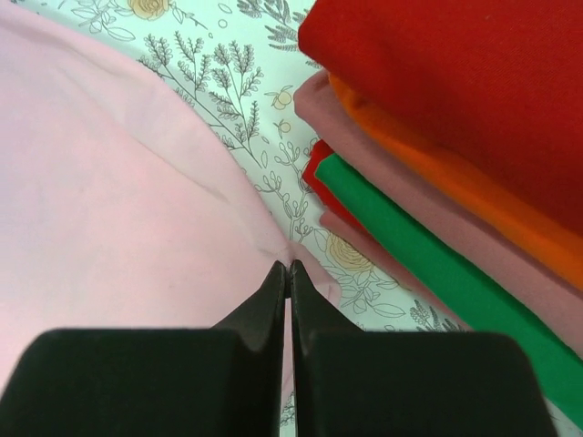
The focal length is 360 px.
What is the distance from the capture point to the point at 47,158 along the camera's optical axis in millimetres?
239

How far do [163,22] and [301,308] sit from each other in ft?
0.792

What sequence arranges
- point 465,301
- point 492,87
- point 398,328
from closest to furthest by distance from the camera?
point 492,87 < point 465,301 < point 398,328

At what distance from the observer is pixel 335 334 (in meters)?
0.034

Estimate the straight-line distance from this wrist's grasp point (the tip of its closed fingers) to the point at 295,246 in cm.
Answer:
8.4

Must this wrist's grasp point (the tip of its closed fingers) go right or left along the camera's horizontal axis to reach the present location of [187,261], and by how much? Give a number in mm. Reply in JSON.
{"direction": "left", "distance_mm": 67}

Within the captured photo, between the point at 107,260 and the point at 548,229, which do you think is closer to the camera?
the point at 548,229

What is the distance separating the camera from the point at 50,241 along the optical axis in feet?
0.769

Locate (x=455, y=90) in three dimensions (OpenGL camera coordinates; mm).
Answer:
(48, 38, -103)

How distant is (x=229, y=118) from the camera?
0.790 feet

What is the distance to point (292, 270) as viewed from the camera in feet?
0.431

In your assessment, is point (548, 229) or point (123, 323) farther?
point (123, 323)

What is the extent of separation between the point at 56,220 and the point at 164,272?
0.266 feet

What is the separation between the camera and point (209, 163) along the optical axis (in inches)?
8.85

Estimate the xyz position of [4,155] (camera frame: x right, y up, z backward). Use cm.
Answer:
(-19.4, 4.5, -23.9)

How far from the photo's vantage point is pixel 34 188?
0.237 metres

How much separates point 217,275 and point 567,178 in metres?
0.189

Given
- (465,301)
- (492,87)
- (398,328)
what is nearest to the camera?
(492,87)

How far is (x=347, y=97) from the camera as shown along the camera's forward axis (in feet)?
0.467

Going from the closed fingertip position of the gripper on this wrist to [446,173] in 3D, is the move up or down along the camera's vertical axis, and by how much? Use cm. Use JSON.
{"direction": "up", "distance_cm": 3.7}

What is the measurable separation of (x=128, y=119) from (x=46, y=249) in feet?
0.335

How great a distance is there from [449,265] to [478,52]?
94 mm

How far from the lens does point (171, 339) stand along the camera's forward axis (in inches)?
1.32

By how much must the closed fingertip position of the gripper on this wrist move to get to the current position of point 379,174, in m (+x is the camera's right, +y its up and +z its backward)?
(0.040, 0.041, -0.010)

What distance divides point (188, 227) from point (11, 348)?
13.9cm

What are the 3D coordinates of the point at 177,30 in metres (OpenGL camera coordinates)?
(-0.080, 0.133, -0.246)
